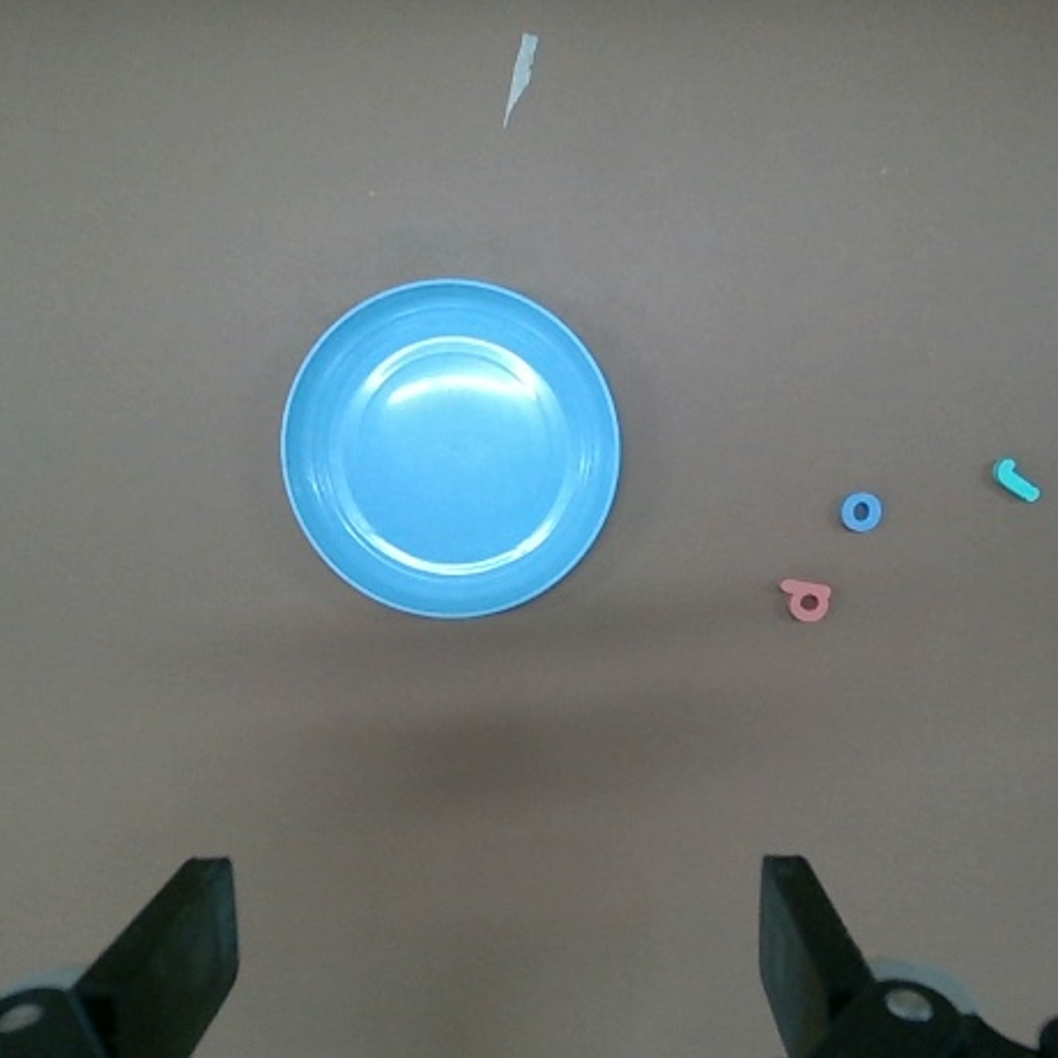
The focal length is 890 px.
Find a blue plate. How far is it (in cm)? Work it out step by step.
Position in the image: (449, 447)
Endpoints: (281, 449), (617, 449)
Apparent size = 617 - 281 = 336 px
Physical size ≈ 19.7 cm
Depth = focal length · physical size / apparent size = 890 · 19.7 / 336 = 52.2 cm
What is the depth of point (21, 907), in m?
0.569
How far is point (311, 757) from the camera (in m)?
0.565
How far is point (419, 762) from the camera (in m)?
0.567
